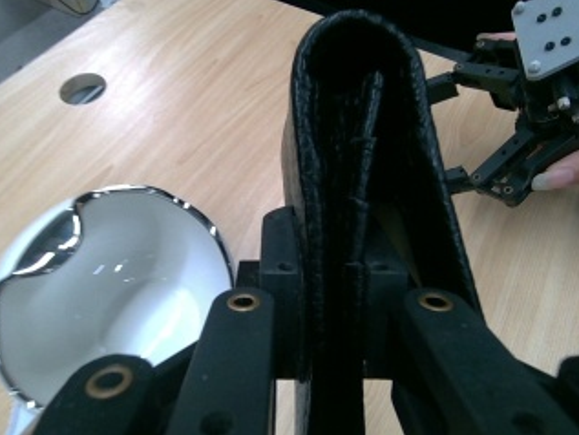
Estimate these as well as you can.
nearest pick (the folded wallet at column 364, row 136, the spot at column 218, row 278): the folded wallet at column 364, row 136
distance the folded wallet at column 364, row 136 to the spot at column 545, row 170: 23.4 cm
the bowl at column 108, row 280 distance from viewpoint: 27.1 cm
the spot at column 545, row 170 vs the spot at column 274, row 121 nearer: the spot at column 545, row 170
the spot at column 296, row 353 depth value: 8.1 cm
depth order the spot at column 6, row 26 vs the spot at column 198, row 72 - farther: the spot at column 6, row 26
